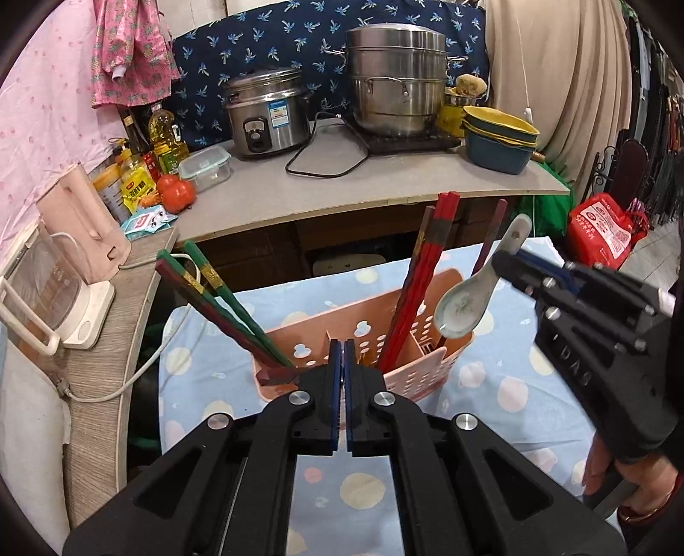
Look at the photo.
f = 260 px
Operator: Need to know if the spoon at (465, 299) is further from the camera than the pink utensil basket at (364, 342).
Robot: No.
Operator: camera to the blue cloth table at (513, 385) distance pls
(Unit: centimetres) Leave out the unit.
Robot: 26.8
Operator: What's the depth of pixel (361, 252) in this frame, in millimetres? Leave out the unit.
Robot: 1049
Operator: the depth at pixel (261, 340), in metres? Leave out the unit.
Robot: 0.192
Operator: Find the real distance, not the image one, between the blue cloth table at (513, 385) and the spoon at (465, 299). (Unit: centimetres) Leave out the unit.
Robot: 21.7
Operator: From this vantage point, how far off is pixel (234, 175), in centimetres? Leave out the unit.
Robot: 65.0
